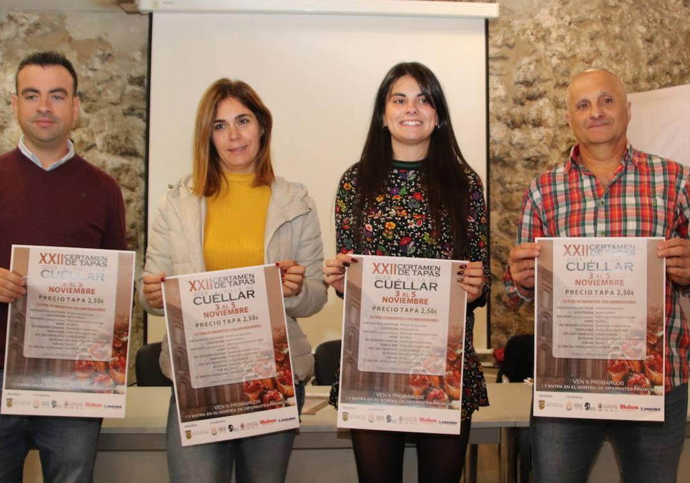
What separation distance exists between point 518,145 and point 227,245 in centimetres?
320

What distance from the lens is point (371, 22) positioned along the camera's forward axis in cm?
438

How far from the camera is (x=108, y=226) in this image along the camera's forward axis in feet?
6.96

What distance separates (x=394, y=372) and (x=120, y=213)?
105cm

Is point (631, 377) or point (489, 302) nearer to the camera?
point (631, 377)

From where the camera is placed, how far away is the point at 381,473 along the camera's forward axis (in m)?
1.85

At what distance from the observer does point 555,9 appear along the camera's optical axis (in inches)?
183

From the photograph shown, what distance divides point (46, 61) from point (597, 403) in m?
1.97

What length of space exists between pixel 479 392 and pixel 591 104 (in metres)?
0.98

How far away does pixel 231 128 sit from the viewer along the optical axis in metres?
2.00

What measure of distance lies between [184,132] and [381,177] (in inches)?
104

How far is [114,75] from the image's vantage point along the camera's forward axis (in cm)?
446

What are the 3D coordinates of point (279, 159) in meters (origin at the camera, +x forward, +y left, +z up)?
(4.35, 0.44, 0.55)

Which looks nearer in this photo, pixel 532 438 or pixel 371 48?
pixel 532 438

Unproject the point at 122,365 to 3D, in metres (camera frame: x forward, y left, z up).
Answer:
(1.90, 0.65, -0.36)

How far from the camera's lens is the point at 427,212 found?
190cm

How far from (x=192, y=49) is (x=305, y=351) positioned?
2947 mm

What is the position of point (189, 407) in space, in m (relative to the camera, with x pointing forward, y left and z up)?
(1.80, 0.43, -0.46)

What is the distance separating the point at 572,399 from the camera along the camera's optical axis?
1868 mm

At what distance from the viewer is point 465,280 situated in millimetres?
1816

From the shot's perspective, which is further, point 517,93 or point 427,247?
point 517,93
